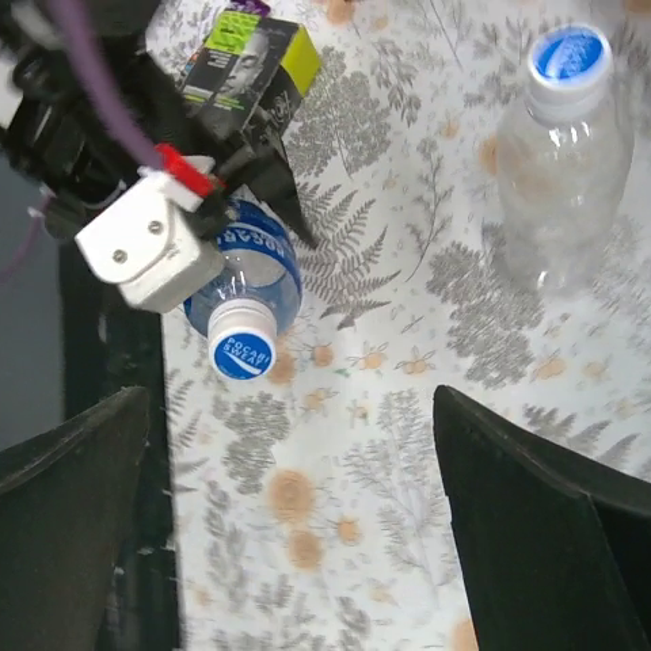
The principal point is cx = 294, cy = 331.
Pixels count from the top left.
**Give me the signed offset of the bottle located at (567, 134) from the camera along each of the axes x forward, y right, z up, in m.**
(0.233, 0.120, 0.087)

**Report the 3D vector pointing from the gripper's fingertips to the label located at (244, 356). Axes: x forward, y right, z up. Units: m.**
(0.082, -0.020, 0.009)

